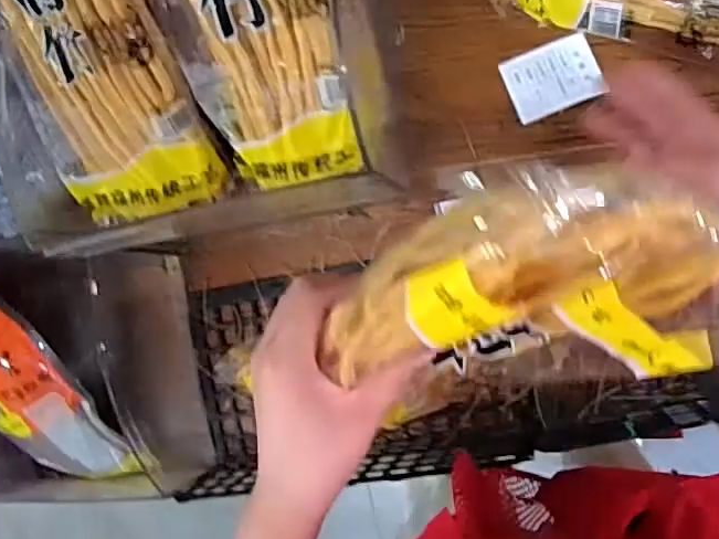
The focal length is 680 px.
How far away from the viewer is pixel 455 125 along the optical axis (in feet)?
1.788

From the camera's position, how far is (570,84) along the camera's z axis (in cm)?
50.9

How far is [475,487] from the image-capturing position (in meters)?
0.525

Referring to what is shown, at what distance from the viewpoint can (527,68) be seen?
1.695 ft

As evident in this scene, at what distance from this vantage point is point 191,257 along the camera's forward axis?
77.6 centimetres

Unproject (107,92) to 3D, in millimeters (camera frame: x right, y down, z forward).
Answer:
(-200, -129, 483)

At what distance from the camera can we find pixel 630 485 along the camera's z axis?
0.497 meters

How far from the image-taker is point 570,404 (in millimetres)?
639

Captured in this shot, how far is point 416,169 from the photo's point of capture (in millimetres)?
567

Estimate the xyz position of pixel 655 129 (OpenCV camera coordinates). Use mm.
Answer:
(179, -90, 388)

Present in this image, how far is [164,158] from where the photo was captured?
0.529m
